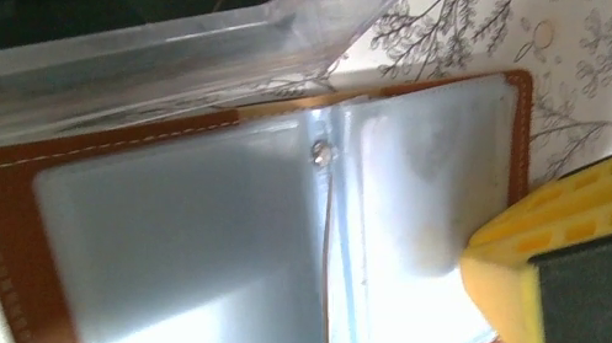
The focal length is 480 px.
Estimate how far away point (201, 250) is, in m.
0.123
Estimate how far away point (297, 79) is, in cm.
12.5
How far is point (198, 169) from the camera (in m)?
0.118
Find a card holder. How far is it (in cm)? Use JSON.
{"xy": [153, 250], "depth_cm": 11.8}
